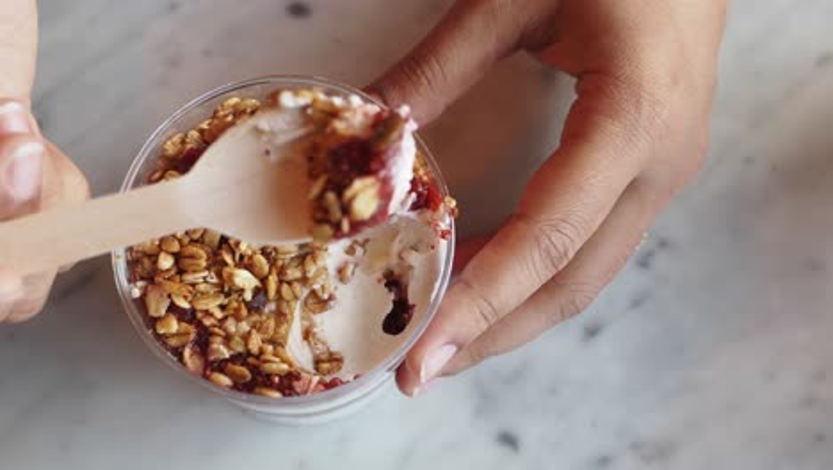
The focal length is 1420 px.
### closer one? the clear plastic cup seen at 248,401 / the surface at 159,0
The clear plastic cup seen at 248,401

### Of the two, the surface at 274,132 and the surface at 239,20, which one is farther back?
The surface at 239,20

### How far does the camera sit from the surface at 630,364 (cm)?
42.0 centimeters

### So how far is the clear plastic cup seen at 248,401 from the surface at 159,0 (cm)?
14.1 centimeters

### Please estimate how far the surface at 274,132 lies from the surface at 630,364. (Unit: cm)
14.8 centimeters

